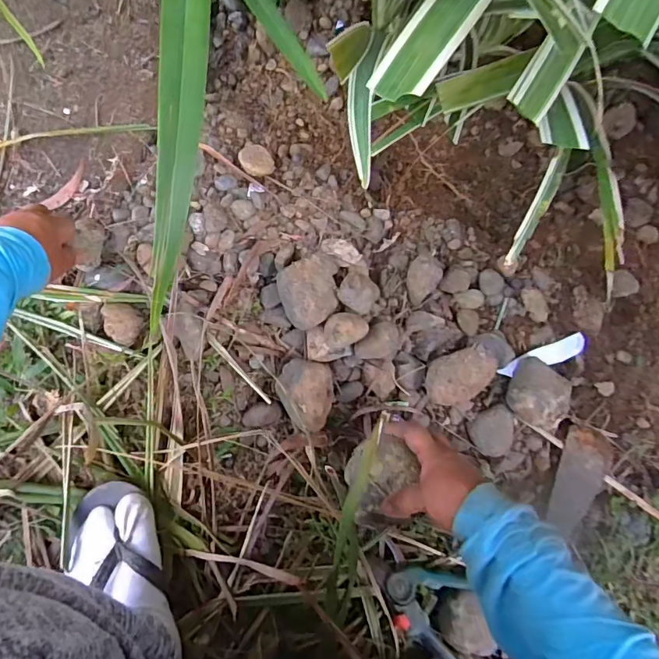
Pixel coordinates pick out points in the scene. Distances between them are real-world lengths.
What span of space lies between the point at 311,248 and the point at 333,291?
69mm

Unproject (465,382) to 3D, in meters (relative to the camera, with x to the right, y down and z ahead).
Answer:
(0.147, 0.056, 0.553)

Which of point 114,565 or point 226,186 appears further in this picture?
point 226,186

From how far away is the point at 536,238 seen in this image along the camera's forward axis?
68.3 cm

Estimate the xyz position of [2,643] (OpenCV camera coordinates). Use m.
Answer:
(-0.160, 0.153, 0.223)

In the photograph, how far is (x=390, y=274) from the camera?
0.597 metres

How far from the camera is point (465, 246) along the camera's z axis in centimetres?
61.7

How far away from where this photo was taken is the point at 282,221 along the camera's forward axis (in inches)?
22.28

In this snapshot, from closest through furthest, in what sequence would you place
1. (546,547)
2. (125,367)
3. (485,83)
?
(485,83), (546,547), (125,367)

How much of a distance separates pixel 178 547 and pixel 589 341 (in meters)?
0.549

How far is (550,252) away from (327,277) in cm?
31.1

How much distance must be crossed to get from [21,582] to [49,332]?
1.024 ft

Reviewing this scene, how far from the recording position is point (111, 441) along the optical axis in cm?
51.4

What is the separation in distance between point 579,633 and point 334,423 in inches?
11.45

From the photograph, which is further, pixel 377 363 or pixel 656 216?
pixel 656 216

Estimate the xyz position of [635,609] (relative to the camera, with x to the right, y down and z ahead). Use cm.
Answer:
(35.7, 32.9, 63.3)

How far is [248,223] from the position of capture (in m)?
0.553

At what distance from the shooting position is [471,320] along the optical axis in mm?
591

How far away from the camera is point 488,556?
0.425 metres

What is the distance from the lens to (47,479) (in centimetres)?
50.6

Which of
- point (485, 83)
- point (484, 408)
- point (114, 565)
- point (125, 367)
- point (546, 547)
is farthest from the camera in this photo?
point (484, 408)

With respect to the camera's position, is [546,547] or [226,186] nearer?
[546,547]

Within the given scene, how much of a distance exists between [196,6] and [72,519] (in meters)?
0.500
